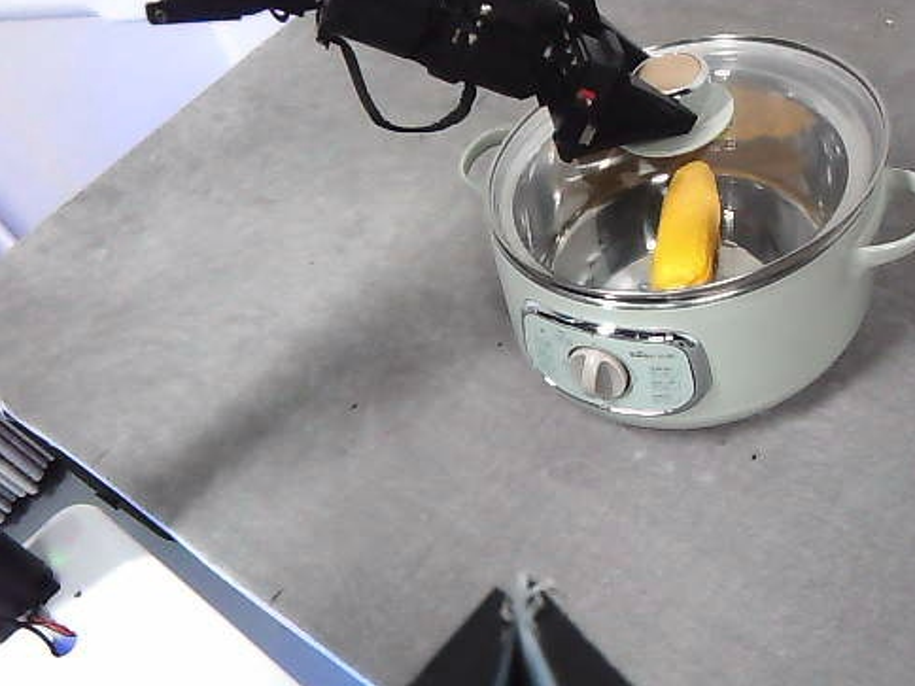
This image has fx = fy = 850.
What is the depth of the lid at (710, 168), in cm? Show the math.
Actual size ≈ 23.9 cm
Edge pixels: (491, 205), (888, 139)
Size in the image = √((888 - 491)² + (205 - 139)²) = 402 px
Depth = focal length · actual size / size in the image = 850 · 23.9 / 402 = 50.5 cm
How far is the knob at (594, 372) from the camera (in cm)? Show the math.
Actual size ≈ 3.9 cm
Edge pixels: (569, 359), (626, 388)
Size in the image = √((626 - 569)² + (388 - 359)²) = 64 px
Depth = focal length · actual size / size in the image = 850 · 3.9 / 64 = 51.8 cm
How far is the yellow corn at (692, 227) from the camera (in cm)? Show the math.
Actual size ≈ 3.9 cm
Edge pixels: (661, 222), (719, 232)
Size in the image = √((719 - 661)² + (232 - 222)²) = 59 px
Depth = focal length · actual size / size in the image = 850 · 3.9 / 59 = 56.2 cm
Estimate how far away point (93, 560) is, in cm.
61.8
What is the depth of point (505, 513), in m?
0.573
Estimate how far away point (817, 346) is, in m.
0.524
